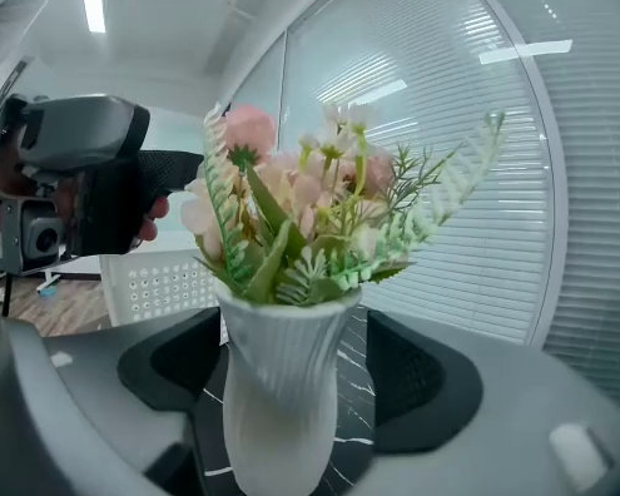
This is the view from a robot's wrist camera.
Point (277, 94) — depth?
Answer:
approx. 100.9 centimetres
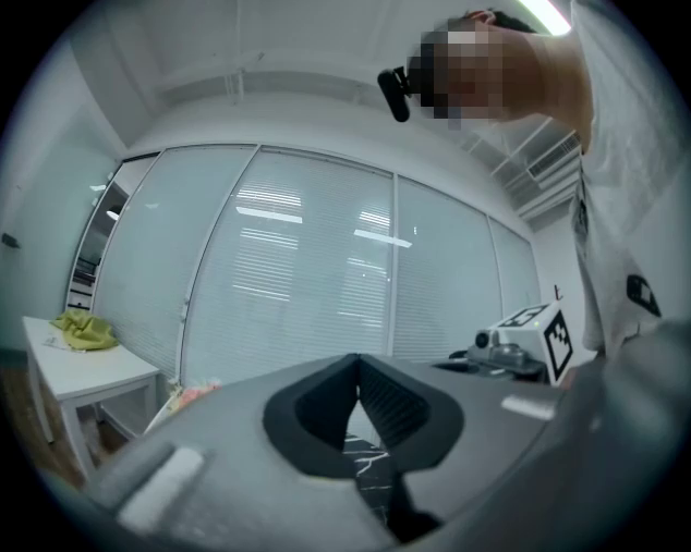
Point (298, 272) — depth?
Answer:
approx. 89.9 centimetres
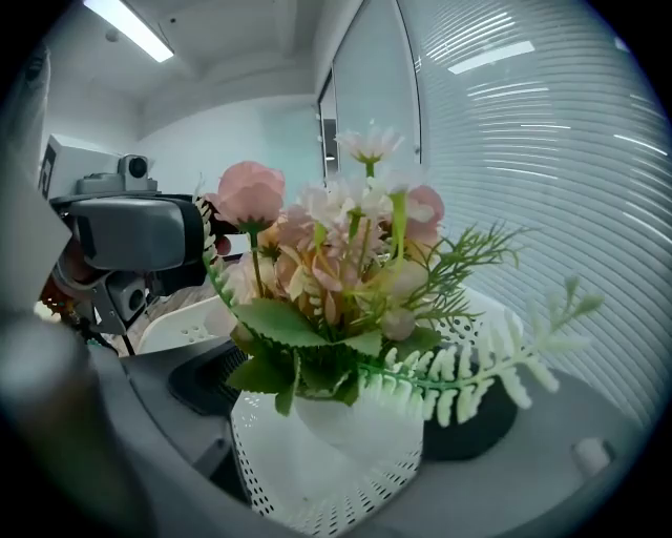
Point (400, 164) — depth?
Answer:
approx. 65.8 centimetres
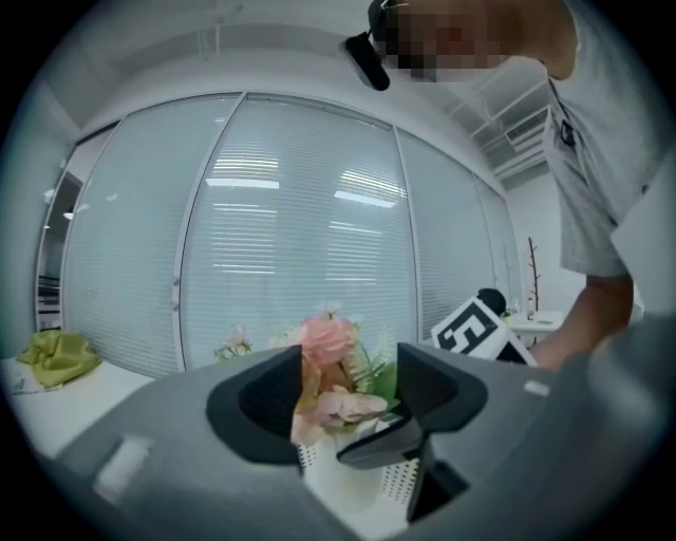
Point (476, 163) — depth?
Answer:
approx. 153.6 centimetres
